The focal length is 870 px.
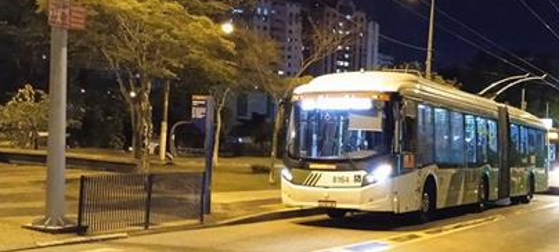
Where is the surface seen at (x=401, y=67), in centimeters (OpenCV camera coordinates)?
(645, -310, 4537)

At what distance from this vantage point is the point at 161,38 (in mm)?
21364

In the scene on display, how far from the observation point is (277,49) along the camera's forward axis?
125 ft

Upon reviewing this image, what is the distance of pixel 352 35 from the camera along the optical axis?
45.3 metres

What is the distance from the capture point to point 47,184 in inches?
590

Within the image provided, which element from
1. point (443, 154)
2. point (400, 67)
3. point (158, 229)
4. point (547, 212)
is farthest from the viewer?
point (400, 67)

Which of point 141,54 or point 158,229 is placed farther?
point 141,54

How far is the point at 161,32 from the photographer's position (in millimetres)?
21333

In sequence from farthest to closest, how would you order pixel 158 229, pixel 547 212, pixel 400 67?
pixel 400 67
pixel 547 212
pixel 158 229

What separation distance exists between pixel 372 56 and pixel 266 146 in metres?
13.2

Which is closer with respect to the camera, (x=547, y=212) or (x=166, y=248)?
(x=166, y=248)

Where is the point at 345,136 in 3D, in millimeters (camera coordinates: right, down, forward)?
(1451, 229, 19049)

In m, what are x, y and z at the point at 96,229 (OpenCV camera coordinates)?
(-3.27, 1.84, 15.60)

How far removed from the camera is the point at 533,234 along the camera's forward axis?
1905 cm

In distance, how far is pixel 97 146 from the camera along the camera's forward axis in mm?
47713

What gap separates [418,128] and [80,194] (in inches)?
323

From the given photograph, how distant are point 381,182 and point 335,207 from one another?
1128 millimetres

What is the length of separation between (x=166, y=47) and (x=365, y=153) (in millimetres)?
6482

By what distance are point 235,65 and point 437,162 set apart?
1068 cm

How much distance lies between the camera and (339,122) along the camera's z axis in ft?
62.8

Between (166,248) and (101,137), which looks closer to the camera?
(166,248)

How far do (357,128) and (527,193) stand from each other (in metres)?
14.5

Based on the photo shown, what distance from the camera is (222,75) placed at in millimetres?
25048
